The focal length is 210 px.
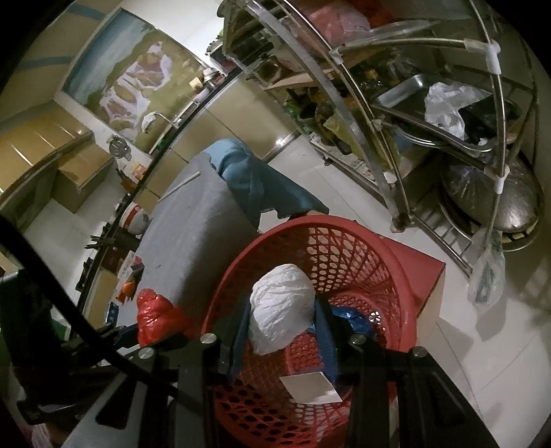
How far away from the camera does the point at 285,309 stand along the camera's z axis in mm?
102

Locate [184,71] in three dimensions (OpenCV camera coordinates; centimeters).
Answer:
(-92.2, -166.8, 140.0)

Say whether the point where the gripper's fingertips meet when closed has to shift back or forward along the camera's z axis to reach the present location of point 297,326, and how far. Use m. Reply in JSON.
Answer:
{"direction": "back", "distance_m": 0.024}

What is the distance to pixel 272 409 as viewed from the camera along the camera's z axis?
18.4 cm

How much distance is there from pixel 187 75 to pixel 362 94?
201.8 centimetres

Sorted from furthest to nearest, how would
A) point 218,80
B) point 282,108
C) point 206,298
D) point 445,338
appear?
point 218,80 → point 282,108 → point 445,338 → point 206,298

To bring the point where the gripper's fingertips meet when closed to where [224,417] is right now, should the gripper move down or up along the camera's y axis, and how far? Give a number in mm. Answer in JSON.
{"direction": "down", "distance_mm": 137}

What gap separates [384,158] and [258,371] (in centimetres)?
58.6

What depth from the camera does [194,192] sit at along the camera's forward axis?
15.92 inches

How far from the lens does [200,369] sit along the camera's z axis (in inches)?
2.39

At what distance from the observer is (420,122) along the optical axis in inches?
9.45

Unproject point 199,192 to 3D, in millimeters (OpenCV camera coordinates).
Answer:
(-142, -90, 351)

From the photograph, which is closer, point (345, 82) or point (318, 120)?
point (345, 82)

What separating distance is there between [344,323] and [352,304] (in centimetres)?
19.9

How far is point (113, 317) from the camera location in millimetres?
466

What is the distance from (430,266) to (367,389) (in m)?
0.244

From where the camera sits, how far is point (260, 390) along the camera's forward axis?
8.37 inches

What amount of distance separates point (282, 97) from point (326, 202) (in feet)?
3.186

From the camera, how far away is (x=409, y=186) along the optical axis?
58.7cm

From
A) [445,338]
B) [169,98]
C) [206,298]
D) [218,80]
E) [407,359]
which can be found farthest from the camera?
[169,98]

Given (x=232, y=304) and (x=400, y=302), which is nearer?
(x=400, y=302)

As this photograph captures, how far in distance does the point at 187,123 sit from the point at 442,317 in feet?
6.081

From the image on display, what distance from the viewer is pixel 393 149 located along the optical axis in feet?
1.627

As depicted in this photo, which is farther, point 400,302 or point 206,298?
point 206,298

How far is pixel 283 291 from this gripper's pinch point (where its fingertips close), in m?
0.025

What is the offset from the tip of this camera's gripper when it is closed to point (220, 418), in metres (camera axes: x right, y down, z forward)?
(-0.059, 0.137, 0.020)

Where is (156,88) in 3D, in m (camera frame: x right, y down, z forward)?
(-1.214, -1.530, 1.409)
